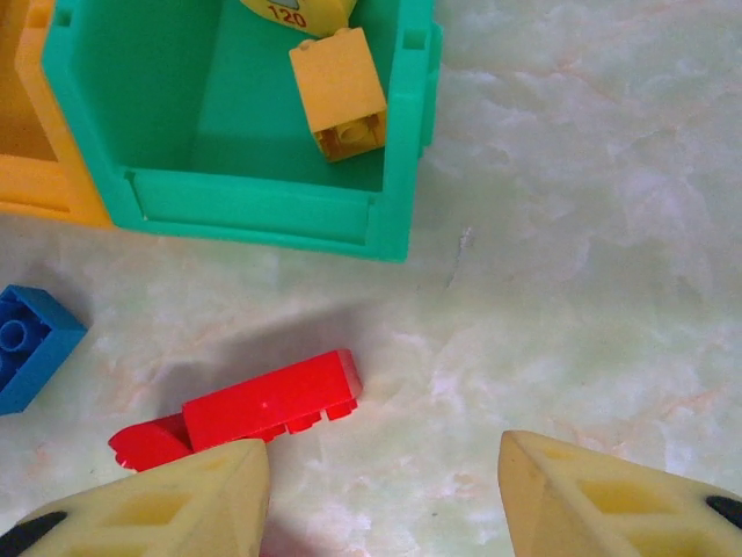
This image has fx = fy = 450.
**If the red lego brick at column 145, row 446 slid sideways at a constant speed, which way, left or right, would get it out of the photo sooner?
A: right
B: left**
B: left

**If you were moving the blue brick at column 39, row 333 instead, would you move it left or right, as the camera sees it, to put it dead centre?
A: right
B: left**
A: right

**Stitching this image onto the right end of a panorama, would the blue brick at column 39, row 333 sit nearer the stitch line than the far edge?
A: yes
B: no**
A: yes

**If the orange bin at column 44, row 179 were pushed a little toward the left edge of the frame, would it get farther from the centre?
A: yes
B: no**
A: yes

**From the camera's view, which way would the red lego brick at column 145, row 446 have to be slid to move it toward the gripper, left or right?
A: left
B: right**
B: right

